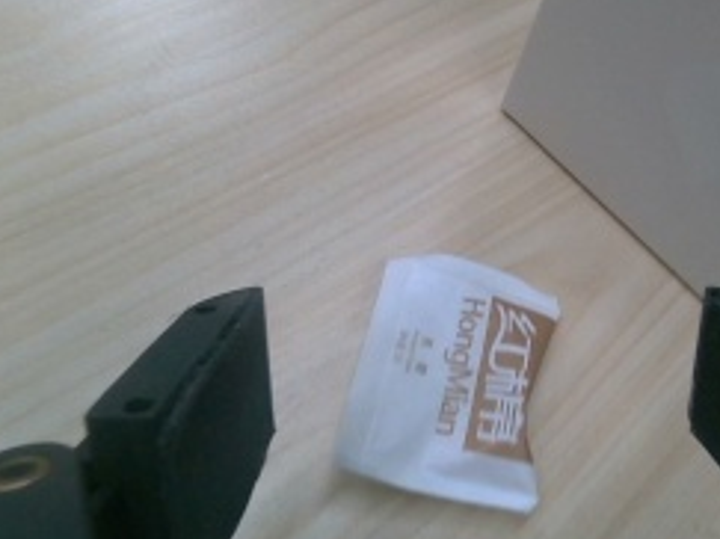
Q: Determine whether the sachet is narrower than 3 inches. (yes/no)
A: Yes.
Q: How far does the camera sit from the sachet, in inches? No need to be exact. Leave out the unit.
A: 6
